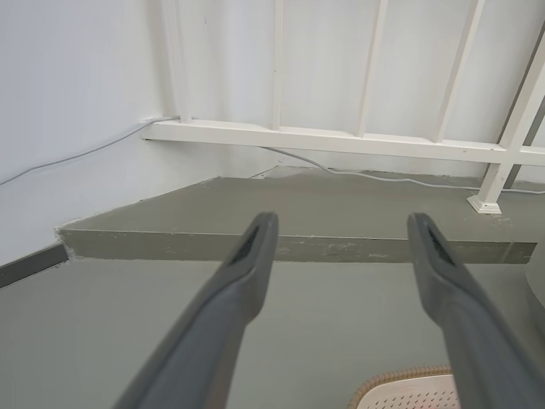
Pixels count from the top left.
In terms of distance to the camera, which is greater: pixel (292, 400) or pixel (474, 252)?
pixel (474, 252)
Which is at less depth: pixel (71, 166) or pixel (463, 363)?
pixel (463, 363)
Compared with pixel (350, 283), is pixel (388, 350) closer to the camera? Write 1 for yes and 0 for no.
1
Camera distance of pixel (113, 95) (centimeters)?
65.6 cm
